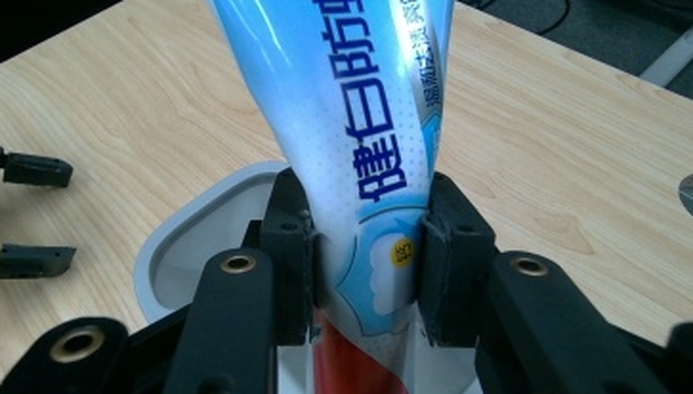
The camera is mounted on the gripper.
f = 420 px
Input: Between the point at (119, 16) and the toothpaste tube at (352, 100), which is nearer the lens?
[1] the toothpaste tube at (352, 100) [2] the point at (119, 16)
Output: 1
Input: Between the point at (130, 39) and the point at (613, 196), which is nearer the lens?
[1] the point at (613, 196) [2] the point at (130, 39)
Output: 1
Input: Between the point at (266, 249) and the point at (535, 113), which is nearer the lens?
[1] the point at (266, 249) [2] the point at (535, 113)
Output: 1
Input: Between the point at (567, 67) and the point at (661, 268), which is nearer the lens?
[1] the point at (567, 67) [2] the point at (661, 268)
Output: 2
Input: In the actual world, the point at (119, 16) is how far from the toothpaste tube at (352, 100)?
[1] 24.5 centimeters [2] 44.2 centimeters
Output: 2
